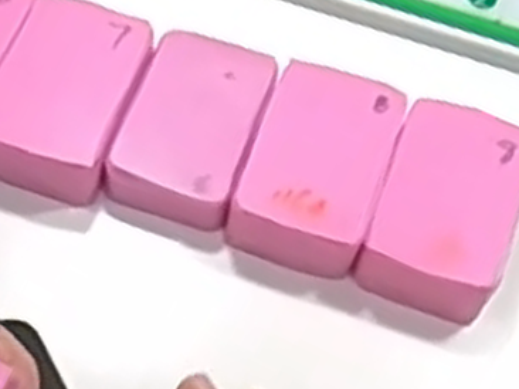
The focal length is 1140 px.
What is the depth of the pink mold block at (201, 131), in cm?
40.4
